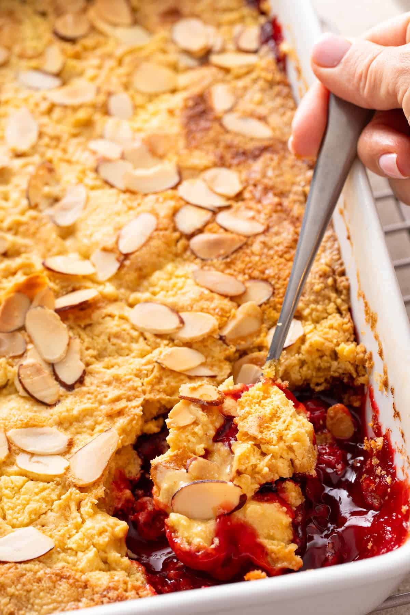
> Can u tell how long the sliced almond at (206,499) is
A. 0.5 cm
B. 2.0 cm
C. 1.0 cm
D. 4.0 cm
B
> Estimate the distance between the camera and the metal spoon at (321,203).
A. 32.5 cm
B. 68.3 cm
A
> Set the gripper width for the sliced almond at (206,499): how wide is it?
1.1 cm
> How far back from the lens is the sliced almond at (206,499)?
A. 28.6 cm
B. 17.8 cm
A
> Measure how far the metal spoon at (321,203) and the sliced almond at (206,499) are from each other.
A. 10.4 cm
B. 6.0 cm
C. 18.0 cm
D. 3.5 cm
A
